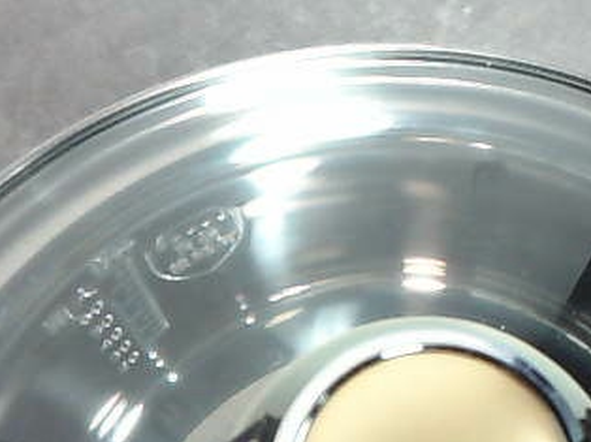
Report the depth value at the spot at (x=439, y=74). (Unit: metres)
0.221 m.
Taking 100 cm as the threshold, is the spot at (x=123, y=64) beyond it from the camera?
no
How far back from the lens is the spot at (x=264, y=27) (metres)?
0.406 m.
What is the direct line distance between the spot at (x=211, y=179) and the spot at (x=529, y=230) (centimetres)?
Somewhere around 8.5 cm.
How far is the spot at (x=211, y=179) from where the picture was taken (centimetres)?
21.9 cm from the camera.
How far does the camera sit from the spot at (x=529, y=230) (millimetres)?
Maybe 226 mm.
